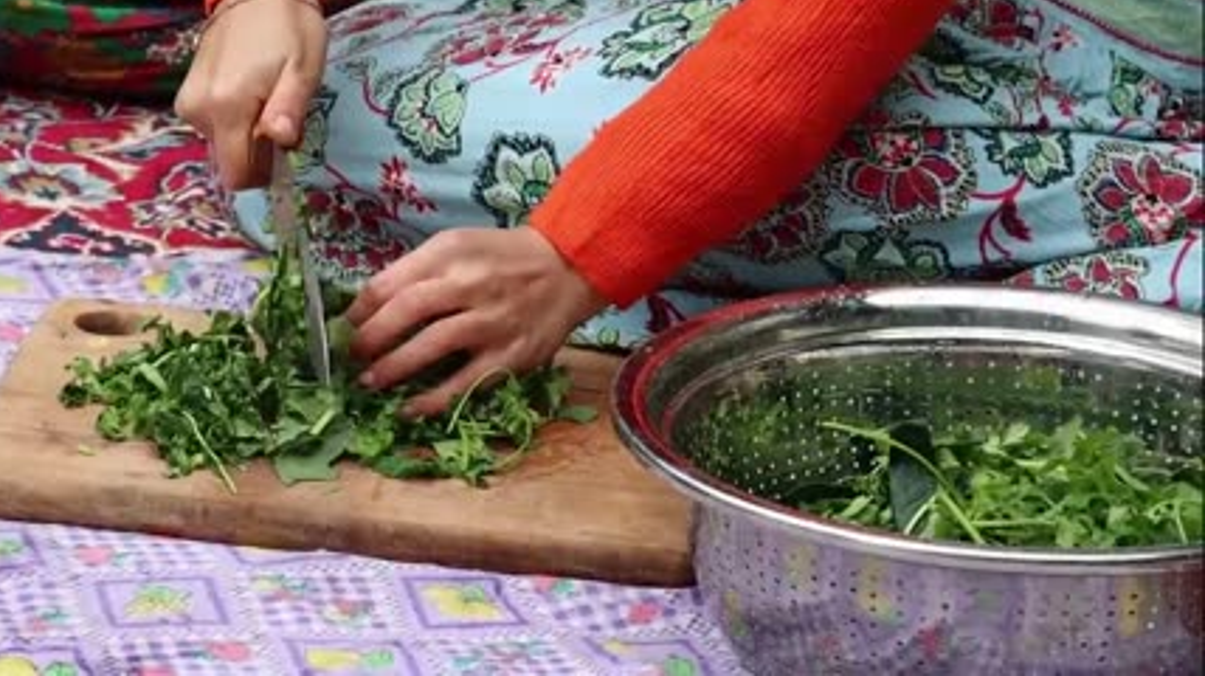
The knife at (302, 252) and the wooden cutting board at (342, 516): distance?
=> About 0.14 meters.
In this picture, how far from the camera is the wooden cutting board?
=> About 1.95 meters.
